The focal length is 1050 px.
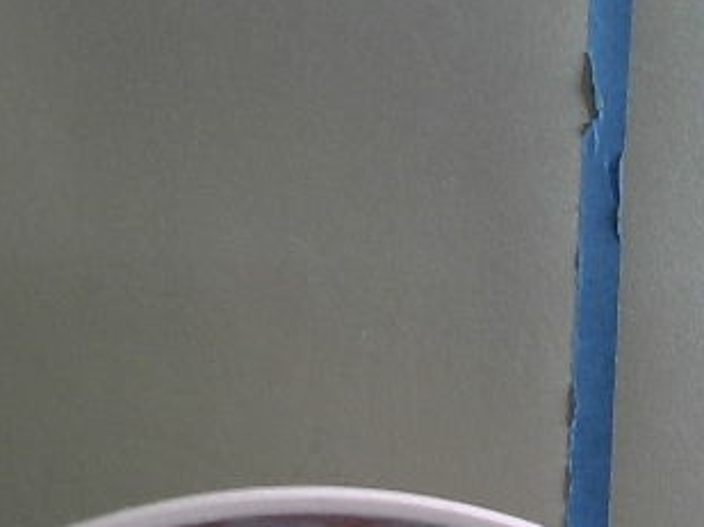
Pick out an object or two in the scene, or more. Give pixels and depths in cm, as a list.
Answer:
- pink bowl [292, 507]: 14.3 cm

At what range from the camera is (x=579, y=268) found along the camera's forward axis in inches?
9.86

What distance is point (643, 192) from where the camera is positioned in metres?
0.253

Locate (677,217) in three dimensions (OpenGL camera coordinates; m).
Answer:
(0.076, 0.011, -0.253)

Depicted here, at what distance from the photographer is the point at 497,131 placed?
249mm

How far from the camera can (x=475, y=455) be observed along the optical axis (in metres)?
0.246

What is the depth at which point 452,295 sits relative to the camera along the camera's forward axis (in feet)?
0.810

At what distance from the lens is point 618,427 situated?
0.821 ft

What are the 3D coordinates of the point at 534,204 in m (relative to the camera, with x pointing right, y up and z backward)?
(0.042, 0.014, -0.250)

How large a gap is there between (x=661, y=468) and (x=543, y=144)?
3.17 inches

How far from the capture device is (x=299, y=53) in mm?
245

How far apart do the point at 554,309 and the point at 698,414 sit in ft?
0.137

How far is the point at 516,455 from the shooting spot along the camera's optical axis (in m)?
0.247

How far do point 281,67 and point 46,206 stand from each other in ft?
0.206

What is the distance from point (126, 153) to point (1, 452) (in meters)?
0.074
